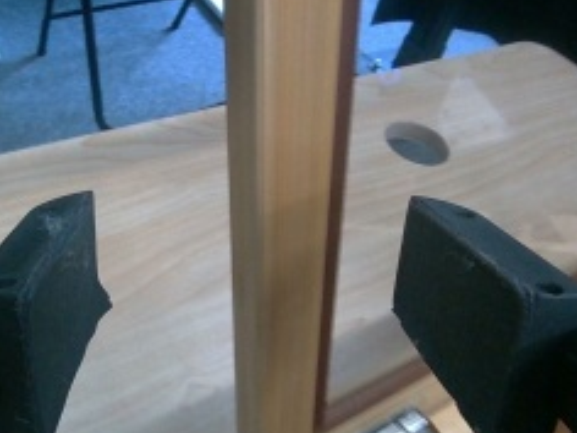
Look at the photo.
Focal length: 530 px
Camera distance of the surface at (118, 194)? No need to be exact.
31 centimetres
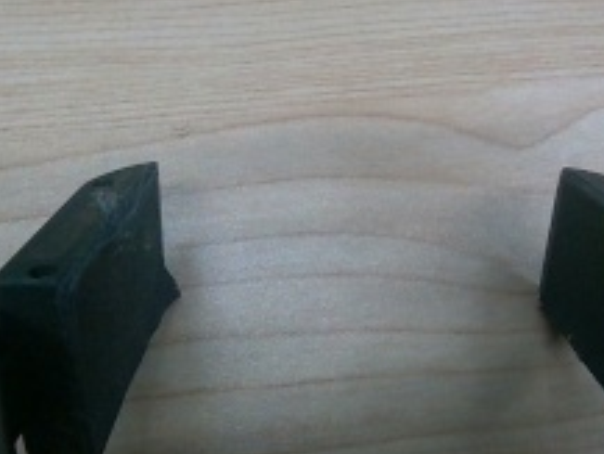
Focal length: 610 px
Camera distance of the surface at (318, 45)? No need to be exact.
13 centimetres
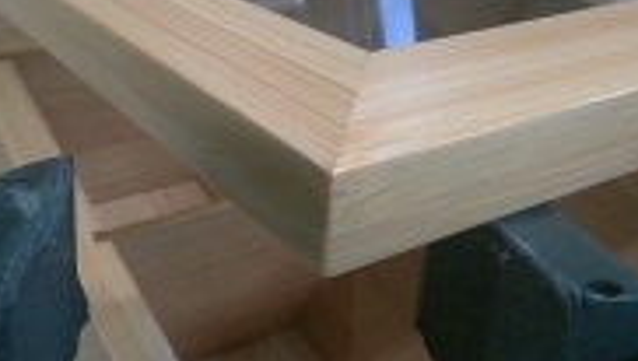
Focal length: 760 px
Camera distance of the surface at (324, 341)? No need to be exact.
23 centimetres
